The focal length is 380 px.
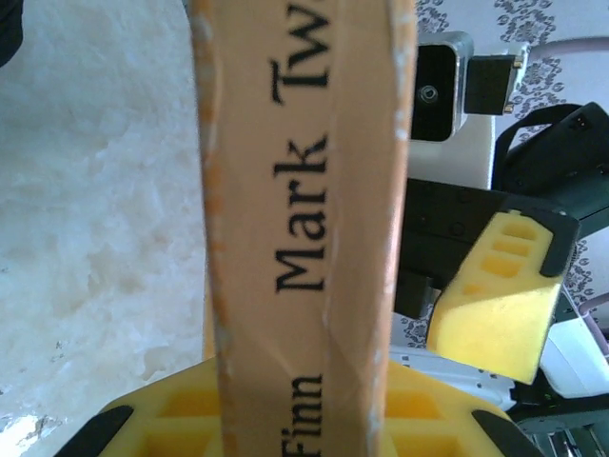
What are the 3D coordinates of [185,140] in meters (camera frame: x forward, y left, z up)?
(0.505, 0.153, 0.123)

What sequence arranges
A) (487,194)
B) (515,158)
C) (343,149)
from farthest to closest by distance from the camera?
(515,158), (487,194), (343,149)

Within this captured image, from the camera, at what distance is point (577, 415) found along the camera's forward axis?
1.267 ft

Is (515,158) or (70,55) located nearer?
(515,158)

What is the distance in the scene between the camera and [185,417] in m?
0.062

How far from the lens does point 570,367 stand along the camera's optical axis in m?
0.355

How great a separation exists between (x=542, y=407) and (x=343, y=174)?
0.486 metres

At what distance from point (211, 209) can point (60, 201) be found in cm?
32.8

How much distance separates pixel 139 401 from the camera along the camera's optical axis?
6.5 cm

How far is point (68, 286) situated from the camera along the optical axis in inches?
11.89

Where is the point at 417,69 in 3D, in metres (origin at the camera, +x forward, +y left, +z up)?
(0.159, -0.051, 0.069)

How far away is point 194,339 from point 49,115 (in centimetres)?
26.6

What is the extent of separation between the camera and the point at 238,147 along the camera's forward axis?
1.74 inches

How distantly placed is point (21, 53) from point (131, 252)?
0.193m

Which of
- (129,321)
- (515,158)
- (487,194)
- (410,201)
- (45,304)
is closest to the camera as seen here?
(487,194)

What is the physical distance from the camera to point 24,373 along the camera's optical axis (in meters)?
0.256

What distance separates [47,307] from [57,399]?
67 mm

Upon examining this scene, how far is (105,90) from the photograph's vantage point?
0.391 meters

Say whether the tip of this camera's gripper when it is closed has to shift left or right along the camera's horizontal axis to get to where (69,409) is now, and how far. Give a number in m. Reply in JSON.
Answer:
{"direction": "left", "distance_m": 0.173}

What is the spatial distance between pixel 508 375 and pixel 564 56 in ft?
2.051

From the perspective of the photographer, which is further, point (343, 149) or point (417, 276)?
point (417, 276)

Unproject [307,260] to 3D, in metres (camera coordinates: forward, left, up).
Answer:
(0.047, -0.001, -0.004)

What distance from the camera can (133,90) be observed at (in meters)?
0.433

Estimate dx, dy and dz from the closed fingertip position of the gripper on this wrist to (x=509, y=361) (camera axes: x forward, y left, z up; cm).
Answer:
(1.4, -6.1, -0.4)

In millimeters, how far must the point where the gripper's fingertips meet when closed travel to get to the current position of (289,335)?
48

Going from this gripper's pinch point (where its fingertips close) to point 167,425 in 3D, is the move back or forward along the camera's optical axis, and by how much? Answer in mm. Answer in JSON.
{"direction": "back", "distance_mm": 35}

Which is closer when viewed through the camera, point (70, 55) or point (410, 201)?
point (410, 201)
